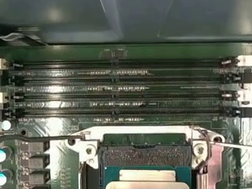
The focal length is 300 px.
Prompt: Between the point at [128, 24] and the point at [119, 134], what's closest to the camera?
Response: The point at [128, 24]

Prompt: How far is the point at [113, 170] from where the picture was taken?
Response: 15.6 cm

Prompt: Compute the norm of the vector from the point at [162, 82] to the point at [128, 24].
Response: 5.4 cm

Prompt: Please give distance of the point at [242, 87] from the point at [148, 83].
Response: 5.7 cm

